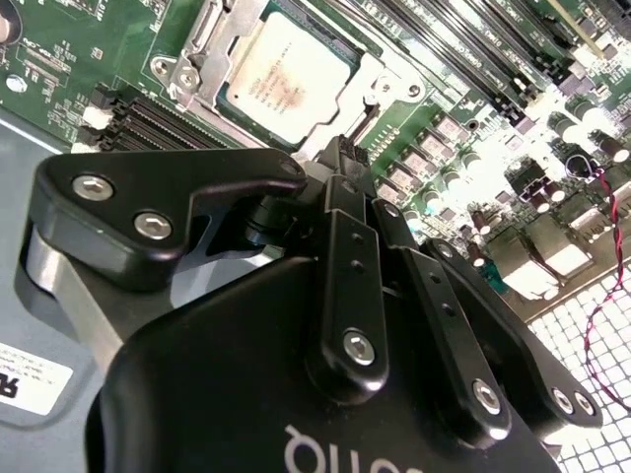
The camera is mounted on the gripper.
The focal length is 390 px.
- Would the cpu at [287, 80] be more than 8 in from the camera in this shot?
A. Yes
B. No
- B
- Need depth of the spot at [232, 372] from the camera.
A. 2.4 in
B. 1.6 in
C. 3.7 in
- A
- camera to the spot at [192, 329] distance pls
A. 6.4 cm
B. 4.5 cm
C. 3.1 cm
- A
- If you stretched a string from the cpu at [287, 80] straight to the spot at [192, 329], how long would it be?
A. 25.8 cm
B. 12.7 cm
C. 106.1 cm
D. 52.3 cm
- B
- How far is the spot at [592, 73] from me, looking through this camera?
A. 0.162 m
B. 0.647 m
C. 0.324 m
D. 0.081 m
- A
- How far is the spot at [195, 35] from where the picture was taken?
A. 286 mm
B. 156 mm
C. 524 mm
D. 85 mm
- B
